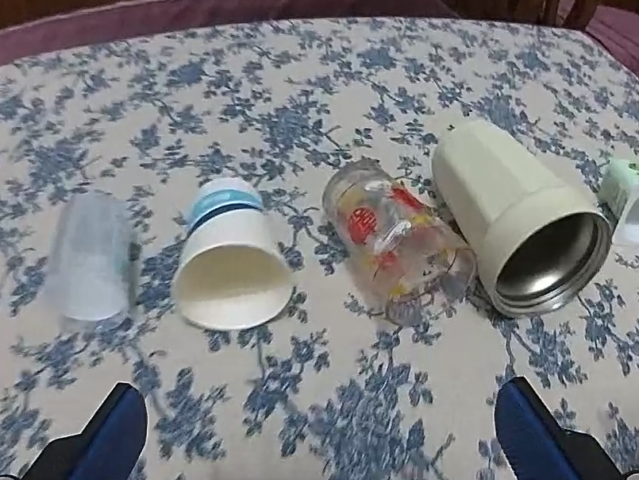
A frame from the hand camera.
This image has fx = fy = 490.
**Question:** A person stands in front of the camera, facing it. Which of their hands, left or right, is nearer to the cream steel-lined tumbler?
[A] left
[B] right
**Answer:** A

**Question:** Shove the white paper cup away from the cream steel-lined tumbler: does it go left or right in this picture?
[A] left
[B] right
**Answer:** A

